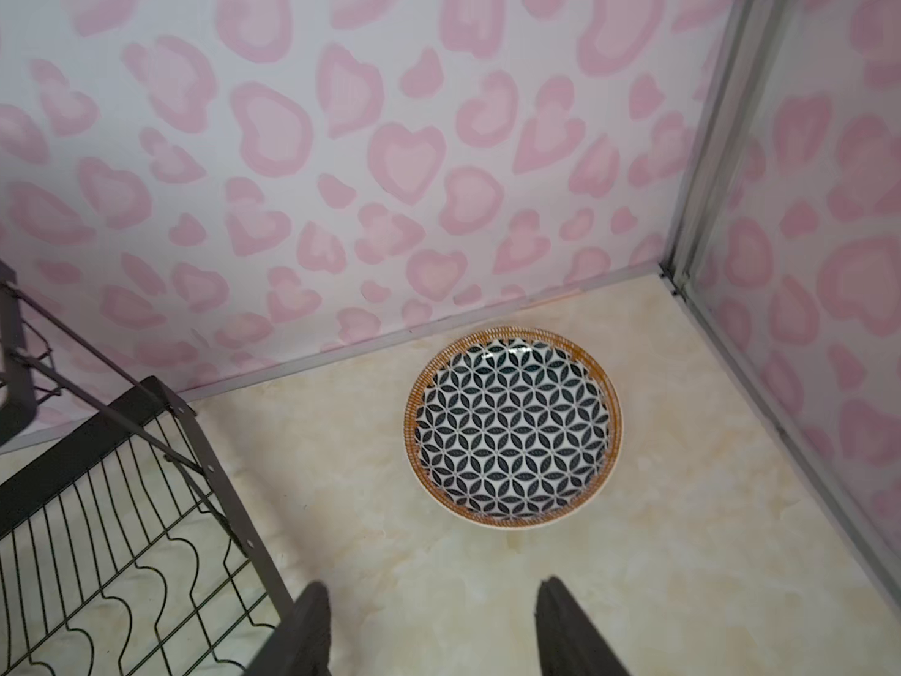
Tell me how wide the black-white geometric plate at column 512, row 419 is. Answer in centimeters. 19.9 cm
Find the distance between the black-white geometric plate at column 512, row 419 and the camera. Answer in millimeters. 419 mm
